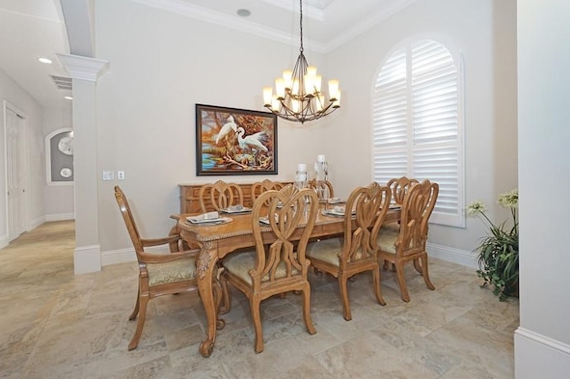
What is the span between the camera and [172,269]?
1.90m

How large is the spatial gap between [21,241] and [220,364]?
5.55 m

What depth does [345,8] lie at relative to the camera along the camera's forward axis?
4.00 metres

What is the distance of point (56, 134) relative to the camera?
7.50 metres

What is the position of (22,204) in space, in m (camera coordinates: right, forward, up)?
(-5.48, 5.84, -0.32)

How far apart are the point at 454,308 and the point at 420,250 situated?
54cm

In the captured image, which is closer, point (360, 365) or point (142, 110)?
point (360, 365)

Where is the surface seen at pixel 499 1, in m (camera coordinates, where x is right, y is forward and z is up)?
(2.23, 2.88, 1.96)

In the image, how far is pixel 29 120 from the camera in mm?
6282

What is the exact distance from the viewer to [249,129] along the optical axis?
440 centimetres

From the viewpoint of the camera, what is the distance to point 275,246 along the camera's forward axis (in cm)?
178

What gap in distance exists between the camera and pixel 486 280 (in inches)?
103

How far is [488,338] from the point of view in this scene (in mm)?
1844

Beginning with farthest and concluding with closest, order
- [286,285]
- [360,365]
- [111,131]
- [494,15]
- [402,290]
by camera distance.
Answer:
[111,131] → [494,15] → [402,290] → [286,285] → [360,365]

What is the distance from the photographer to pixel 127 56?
356cm

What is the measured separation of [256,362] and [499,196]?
267cm

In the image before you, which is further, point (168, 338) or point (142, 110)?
point (142, 110)

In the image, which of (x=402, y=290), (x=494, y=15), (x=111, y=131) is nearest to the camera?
(x=402, y=290)

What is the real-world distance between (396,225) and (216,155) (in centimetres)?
265

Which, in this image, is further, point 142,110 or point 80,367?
point 142,110

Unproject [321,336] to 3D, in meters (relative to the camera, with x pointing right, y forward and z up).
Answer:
(0.25, 1.91, -1.01)

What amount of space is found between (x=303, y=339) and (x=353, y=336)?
35cm

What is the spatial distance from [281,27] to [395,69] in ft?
6.42
